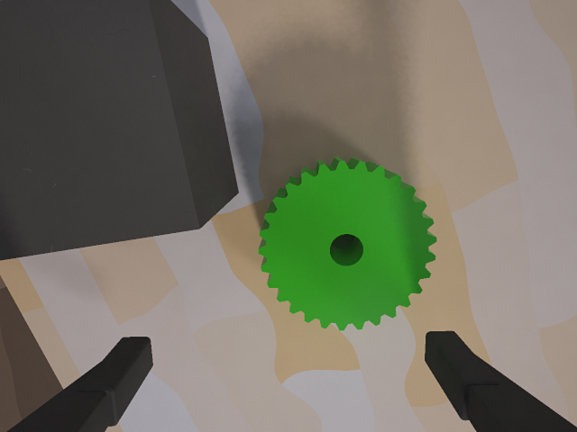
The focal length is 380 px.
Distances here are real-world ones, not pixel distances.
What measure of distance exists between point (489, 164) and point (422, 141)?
0.02m

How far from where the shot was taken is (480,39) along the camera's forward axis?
113 millimetres

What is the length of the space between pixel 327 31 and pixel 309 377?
119 millimetres

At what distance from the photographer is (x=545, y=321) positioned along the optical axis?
0.431 feet

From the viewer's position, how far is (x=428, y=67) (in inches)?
4.53

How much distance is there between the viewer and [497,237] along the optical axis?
0.13 m

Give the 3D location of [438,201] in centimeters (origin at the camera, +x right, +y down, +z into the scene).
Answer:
(4.9, -0.5, 12.4)

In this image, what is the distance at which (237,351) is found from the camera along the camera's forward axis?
0.14 metres

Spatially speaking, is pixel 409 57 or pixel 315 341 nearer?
pixel 409 57

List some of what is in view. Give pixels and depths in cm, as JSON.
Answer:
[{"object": "block", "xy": [106, 125], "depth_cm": 7.4}, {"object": "gear", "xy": [356, 265], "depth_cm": 11.1}]

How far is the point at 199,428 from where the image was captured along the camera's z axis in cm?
14.6

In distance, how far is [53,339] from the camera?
0.460ft

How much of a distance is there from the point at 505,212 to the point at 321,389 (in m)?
0.09

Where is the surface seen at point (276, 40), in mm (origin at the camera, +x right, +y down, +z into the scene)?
(-4, -54, 115)

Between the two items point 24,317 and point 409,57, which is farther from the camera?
point 24,317

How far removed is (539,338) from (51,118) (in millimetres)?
160

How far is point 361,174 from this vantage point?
0.344ft

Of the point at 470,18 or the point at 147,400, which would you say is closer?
the point at 470,18
